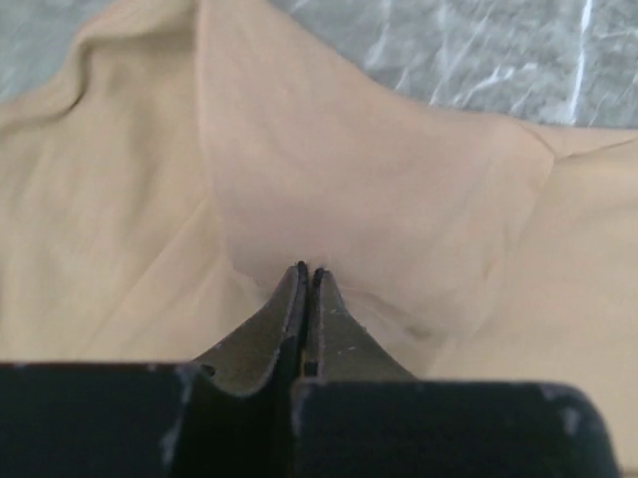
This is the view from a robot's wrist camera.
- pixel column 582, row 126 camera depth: 11 inches
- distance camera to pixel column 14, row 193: 9 inches
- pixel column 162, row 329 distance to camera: 10 inches
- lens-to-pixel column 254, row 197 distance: 10 inches
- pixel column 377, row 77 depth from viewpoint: 10 inches
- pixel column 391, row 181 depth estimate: 10 inches
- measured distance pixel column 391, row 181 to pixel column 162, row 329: 5 inches
